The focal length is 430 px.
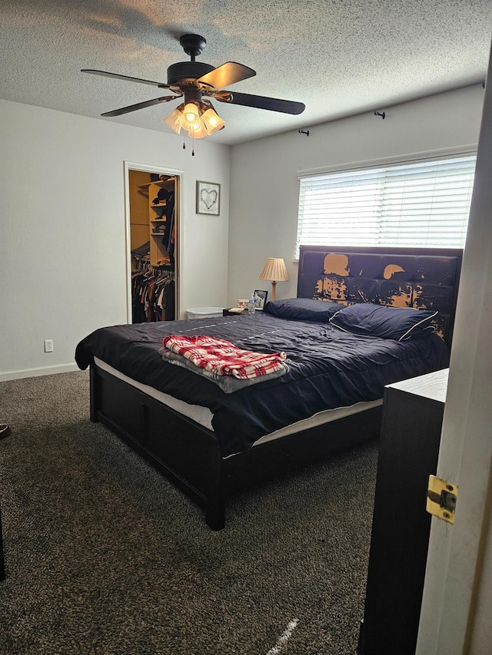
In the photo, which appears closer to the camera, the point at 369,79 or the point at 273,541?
the point at 273,541

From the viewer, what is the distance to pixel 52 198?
419cm

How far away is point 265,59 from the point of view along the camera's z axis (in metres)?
2.87

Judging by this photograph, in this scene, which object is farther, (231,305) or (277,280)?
(231,305)

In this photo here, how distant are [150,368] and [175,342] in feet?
0.70

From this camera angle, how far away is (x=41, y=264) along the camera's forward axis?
421 centimetres

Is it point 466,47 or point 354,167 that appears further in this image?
point 354,167

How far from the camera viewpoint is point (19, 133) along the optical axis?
393 centimetres

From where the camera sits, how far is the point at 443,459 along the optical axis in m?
0.68

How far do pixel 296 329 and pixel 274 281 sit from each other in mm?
1396

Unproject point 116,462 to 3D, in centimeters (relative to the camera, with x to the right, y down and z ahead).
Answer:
(-81, 84, 265)

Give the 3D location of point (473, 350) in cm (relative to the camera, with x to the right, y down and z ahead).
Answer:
(32, 3, 60)

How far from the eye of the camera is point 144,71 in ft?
10.2

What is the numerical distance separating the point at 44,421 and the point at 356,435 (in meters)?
2.29

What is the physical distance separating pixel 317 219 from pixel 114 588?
3756mm

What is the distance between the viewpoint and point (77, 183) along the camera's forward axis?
432cm

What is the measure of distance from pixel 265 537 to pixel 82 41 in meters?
3.06

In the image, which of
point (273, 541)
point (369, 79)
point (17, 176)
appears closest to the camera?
point (273, 541)

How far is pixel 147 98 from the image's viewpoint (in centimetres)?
370

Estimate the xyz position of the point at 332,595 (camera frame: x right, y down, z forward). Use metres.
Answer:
(0.34, 1.04, 1.65)

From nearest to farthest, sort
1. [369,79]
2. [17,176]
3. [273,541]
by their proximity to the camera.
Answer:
[273,541] → [369,79] → [17,176]

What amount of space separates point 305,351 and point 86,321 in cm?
285

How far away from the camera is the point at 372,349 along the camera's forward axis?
2.82 metres
